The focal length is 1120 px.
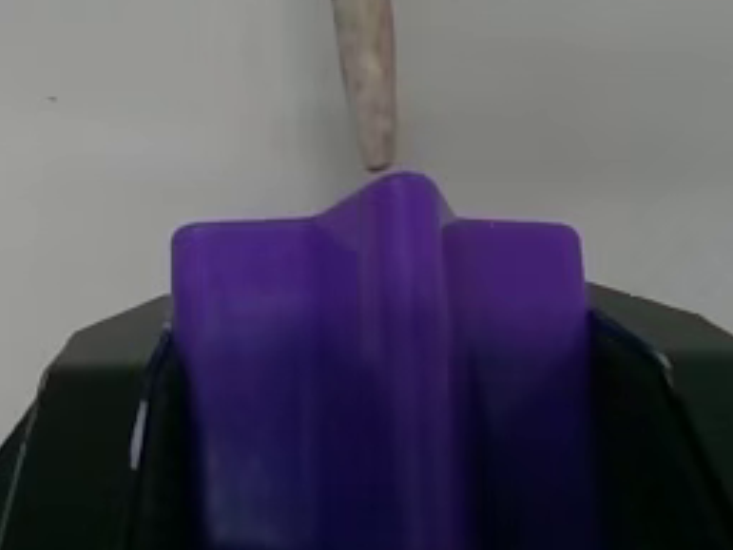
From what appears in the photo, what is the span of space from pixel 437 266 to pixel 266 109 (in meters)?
0.036

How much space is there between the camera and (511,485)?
0.262ft

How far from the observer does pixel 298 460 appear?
7.8cm

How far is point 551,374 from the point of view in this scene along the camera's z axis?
8.3 cm

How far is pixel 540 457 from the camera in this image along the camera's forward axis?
81 mm

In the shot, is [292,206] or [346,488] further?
[292,206]

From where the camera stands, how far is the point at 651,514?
7.4 cm

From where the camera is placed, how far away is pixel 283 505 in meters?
0.077

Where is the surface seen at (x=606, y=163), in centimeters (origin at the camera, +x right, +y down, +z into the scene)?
(2.3, -1.1, 11.1)

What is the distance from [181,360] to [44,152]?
0.034 m

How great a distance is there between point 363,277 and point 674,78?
0.170ft

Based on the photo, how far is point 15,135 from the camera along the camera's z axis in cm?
10.5

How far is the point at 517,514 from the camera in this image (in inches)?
3.13

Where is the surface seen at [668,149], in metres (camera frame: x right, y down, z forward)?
(0.029, -0.012, 0.113)

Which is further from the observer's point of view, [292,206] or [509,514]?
[292,206]

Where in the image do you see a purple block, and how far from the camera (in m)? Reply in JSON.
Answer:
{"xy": [380, 394], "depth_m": 0.076}

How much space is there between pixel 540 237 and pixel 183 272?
0.027 metres

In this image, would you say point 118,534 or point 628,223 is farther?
point 628,223
